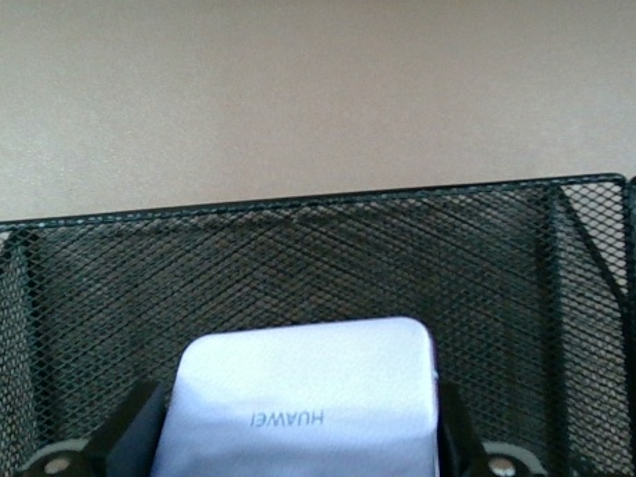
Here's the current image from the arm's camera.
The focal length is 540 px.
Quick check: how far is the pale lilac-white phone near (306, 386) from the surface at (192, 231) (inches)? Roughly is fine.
5in
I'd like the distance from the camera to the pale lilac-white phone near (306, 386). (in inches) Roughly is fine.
5in
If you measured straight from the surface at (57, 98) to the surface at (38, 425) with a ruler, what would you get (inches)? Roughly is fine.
6in
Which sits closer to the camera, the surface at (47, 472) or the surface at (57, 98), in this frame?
The surface at (47, 472)
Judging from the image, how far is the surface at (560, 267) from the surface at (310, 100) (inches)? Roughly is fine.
6in
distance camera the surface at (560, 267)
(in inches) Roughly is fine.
10in
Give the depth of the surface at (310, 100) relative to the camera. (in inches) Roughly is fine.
10in
